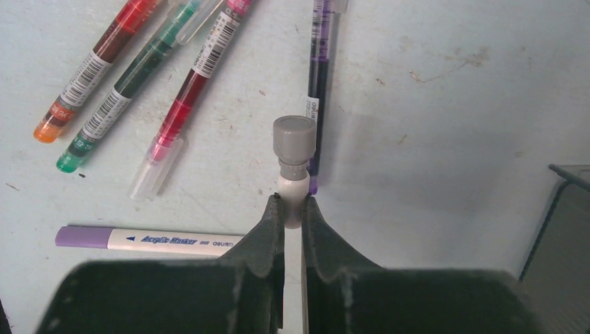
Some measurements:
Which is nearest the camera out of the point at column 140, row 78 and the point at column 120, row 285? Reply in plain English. Looks like the point at column 120, row 285.
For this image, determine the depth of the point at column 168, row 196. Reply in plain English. 18.2 centimeters.
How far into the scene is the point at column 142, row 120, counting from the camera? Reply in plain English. Estimated at 16.0 centimeters.
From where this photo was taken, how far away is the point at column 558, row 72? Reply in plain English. The depth is 16.2 centimeters.
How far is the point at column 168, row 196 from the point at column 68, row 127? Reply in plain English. roughly 6.3 centimeters
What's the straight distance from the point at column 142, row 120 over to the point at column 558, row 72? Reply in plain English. Somewhere around 22.7 centimeters.
